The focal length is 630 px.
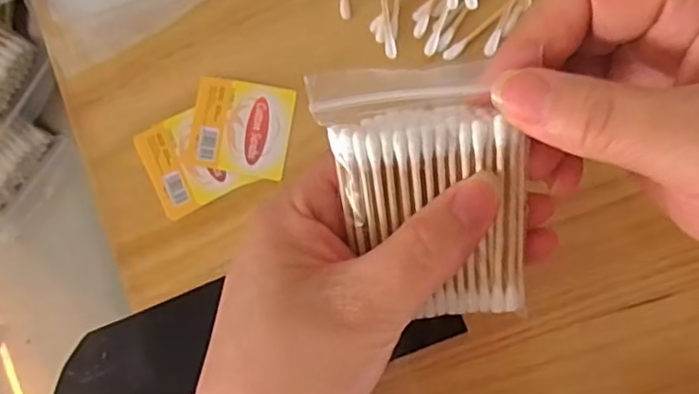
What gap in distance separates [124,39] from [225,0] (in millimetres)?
49

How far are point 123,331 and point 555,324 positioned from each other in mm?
188

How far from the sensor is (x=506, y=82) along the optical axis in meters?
0.179

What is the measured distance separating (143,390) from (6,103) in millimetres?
167

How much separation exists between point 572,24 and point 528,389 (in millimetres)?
156

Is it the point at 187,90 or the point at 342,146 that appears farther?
the point at 187,90

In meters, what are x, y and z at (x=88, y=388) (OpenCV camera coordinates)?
(-0.116, 0.085, 0.281)

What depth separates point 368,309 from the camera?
0.605 feet

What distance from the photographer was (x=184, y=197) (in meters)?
0.279

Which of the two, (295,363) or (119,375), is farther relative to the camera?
(119,375)

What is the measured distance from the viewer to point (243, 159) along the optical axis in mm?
276

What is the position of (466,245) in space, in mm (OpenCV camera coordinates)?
(35, 15, 191)

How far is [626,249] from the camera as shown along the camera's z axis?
0.261 m

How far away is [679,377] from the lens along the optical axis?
0.260 metres

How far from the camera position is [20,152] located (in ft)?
1.089

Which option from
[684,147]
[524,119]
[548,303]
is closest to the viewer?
[684,147]

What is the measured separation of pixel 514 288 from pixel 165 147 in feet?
0.530

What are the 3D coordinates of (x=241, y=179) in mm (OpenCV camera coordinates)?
(-48, -8, 277)

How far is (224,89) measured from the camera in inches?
10.92

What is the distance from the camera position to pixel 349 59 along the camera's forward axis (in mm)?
275

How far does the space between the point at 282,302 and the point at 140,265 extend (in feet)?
0.380

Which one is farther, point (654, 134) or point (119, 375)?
point (119, 375)

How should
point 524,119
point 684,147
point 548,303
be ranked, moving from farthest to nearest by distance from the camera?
point 548,303 → point 524,119 → point 684,147
